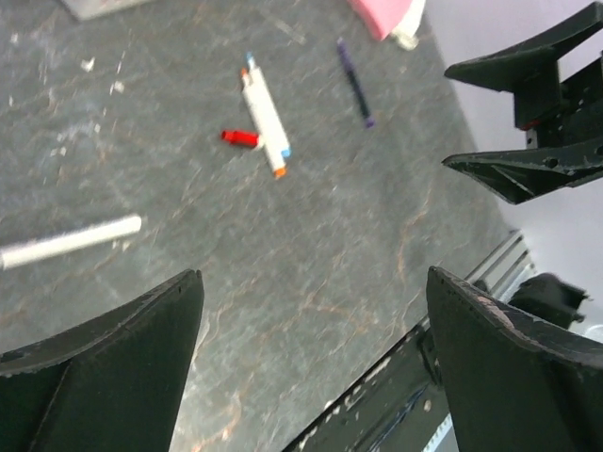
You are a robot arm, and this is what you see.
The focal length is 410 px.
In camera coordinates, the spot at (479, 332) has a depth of 98 mm.
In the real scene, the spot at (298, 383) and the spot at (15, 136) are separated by 293 mm, point to point.
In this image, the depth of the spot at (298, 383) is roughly 372 mm.
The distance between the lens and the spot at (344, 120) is 497 mm.
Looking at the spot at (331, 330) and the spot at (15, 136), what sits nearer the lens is the spot at (15, 136).
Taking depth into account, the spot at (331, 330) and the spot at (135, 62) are 302 mm apart.
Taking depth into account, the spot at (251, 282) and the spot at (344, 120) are 244 mm apart.
